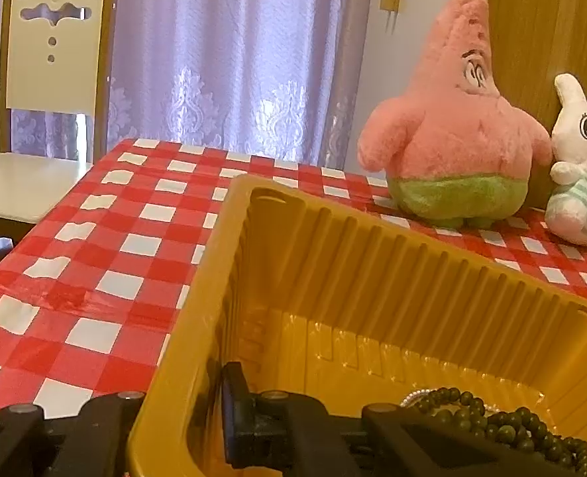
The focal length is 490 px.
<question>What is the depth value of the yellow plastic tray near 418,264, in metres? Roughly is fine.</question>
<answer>0.26</answer>
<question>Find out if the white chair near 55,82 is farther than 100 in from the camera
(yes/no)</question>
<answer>No.</answer>
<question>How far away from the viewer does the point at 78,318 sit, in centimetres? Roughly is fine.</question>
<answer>28</answer>
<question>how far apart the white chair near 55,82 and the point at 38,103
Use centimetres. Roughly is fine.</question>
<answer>9</answer>
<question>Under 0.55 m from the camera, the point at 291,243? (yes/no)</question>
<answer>Yes.</answer>
